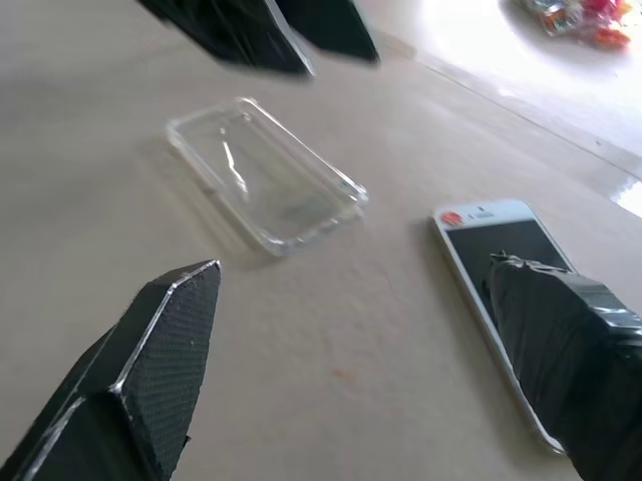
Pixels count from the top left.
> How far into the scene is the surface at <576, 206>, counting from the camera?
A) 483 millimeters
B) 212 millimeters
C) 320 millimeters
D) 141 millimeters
B
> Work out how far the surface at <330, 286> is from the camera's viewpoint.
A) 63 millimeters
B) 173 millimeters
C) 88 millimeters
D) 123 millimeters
B
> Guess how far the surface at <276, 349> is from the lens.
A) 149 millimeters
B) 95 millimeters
A
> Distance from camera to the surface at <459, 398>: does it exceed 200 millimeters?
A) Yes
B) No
B
